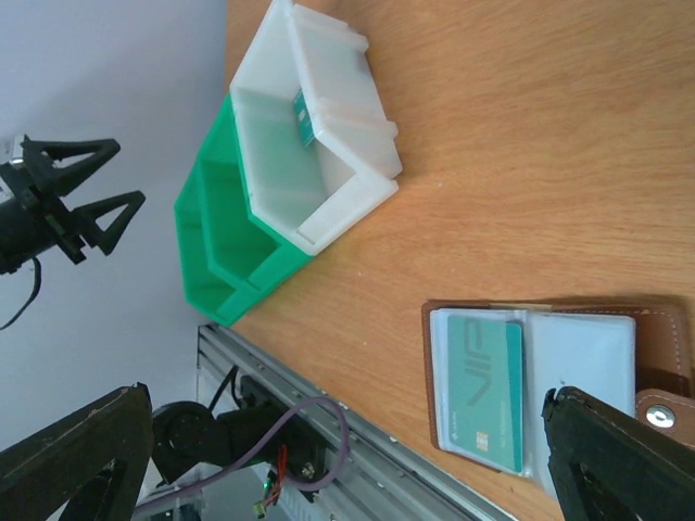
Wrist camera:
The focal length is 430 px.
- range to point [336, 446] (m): 0.408
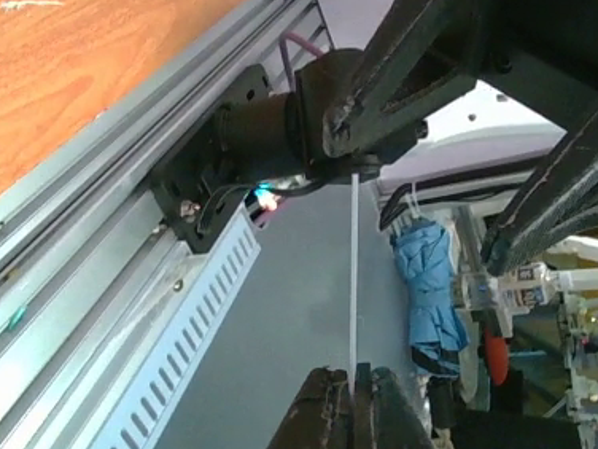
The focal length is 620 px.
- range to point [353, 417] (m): 0.078
